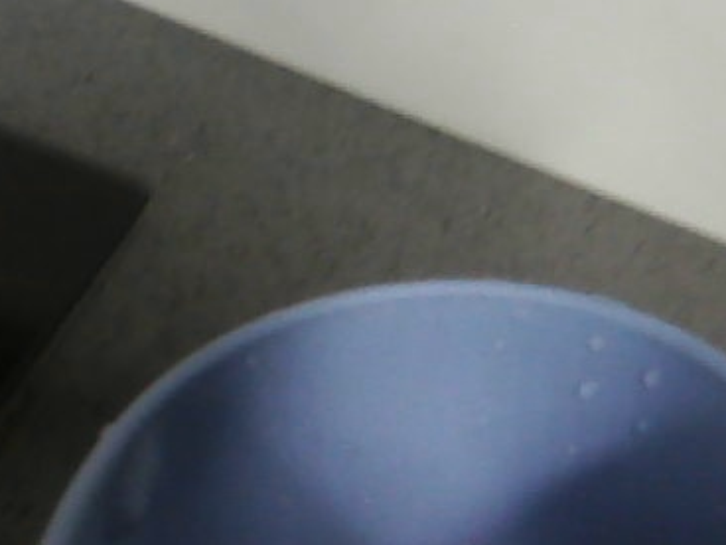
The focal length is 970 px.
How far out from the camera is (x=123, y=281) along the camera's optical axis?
310 millimetres

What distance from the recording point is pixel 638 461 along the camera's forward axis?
10.0 cm

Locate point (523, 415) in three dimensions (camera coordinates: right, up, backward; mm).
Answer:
(18, -16, -105)

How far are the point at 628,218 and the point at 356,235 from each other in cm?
12.9

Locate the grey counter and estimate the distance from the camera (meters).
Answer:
(421, 194), 0.382 meters

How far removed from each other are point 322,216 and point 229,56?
0.295 feet

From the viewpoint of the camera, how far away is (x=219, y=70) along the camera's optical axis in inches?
15.63

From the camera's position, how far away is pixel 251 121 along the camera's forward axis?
380mm

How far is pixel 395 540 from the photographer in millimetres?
100

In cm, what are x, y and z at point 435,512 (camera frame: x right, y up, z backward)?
(0.8, -2.8, -11.2)

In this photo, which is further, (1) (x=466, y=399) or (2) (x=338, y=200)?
(2) (x=338, y=200)

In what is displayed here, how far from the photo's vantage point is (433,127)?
41.4 cm

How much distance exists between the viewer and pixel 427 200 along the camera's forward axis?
0.38 meters

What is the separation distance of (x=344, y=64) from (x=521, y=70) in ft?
0.23

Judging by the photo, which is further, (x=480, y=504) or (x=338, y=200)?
(x=338, y=200)

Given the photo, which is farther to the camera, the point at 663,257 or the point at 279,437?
the point at 663,257

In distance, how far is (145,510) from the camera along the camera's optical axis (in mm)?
96
